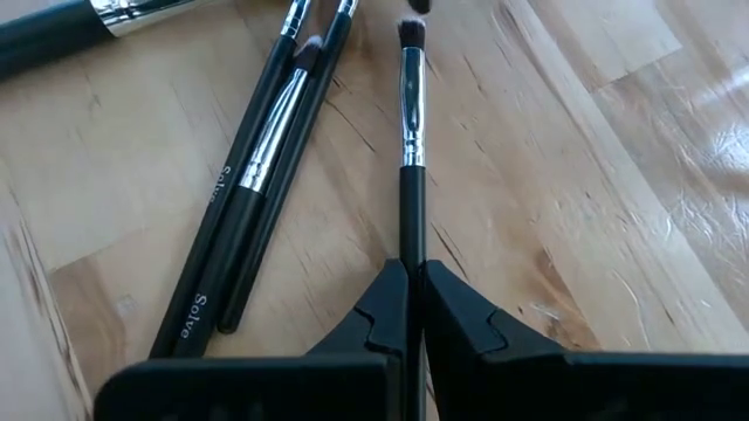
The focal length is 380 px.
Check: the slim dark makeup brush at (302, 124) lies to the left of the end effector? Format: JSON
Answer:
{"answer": true}
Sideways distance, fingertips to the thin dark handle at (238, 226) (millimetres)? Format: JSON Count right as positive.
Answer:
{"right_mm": -43}
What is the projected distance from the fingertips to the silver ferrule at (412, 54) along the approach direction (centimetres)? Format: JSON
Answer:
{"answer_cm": 1.0}
